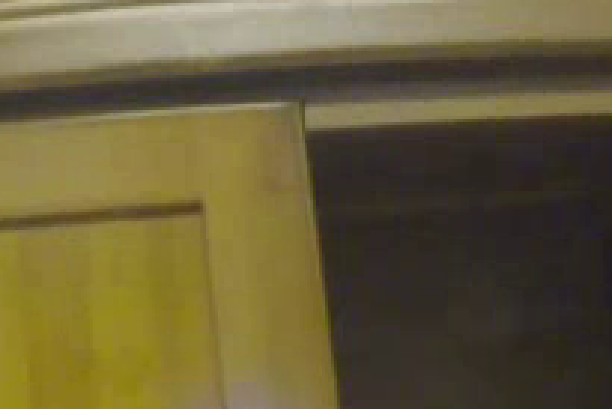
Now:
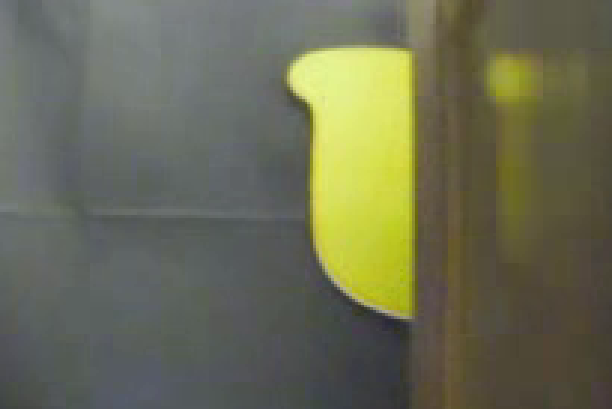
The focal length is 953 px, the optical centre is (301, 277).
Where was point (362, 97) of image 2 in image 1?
out of view
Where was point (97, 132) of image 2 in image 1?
out of view
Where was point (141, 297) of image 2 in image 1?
out of view
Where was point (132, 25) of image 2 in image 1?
out of view
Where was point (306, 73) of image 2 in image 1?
out of view
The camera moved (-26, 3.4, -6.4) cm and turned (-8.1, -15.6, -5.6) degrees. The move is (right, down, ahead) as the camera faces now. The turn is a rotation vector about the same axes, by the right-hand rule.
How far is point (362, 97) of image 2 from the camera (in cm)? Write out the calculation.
Match in image 1: out of view, so can't triangulate
Estimated depth ≈ 97.4 cm
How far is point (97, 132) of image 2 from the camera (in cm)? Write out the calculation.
Match in image 1: out of view, so can't triangulate
Estimated depth ≈ 94.8 cm
